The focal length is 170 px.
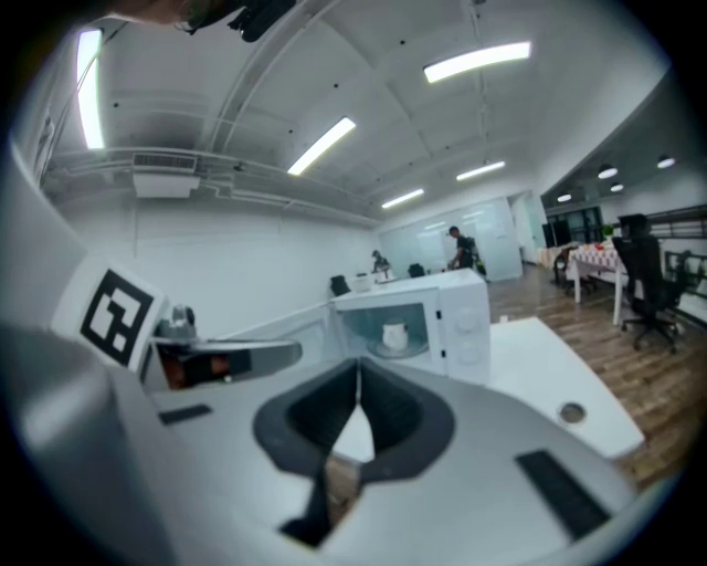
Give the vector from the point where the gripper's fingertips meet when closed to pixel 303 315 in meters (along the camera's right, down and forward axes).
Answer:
(-0.144, 0.050, 0.330)

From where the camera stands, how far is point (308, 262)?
3.686 m

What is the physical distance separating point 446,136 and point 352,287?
4573mm

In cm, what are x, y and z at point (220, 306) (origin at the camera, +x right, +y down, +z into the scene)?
(-222.2, 46.5, 220.5)

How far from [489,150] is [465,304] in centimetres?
557.7

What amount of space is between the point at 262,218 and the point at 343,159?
227.3 centimetres

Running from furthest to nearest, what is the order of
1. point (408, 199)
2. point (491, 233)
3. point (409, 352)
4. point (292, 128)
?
point (408, 199)
point (491, 233)
point (292, 128)
point (409, 352)

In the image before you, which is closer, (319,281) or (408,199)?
(319,281)

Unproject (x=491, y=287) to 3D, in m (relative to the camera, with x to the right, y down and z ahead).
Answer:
(3.421, 0.259, 3.612)

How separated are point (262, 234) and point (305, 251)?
40.06 inches

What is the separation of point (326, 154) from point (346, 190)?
0.963 meters

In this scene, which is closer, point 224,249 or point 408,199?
point 224,249

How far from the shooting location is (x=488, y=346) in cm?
27.7

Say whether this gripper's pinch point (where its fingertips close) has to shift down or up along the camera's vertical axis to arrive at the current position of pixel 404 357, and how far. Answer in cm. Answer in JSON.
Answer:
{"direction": "down", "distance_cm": 18.6}

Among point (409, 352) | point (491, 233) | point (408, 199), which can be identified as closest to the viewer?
point (409, 352)

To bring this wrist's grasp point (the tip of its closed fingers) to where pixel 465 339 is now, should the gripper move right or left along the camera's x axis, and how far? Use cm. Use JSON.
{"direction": "right", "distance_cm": 23.3}

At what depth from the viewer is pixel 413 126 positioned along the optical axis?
2.606 meters

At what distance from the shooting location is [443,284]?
35.5cm

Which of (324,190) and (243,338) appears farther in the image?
(324,190)

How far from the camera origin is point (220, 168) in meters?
1.945

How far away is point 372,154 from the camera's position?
3.408 metres

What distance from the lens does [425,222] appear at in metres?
4.995

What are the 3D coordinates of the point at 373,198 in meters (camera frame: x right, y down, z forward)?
(0.533, -2.711, 5.324)

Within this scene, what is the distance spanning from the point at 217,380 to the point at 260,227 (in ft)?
11.870

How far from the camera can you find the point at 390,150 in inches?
131.78

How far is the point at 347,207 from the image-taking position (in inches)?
183.37

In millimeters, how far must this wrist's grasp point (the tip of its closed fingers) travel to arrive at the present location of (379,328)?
643
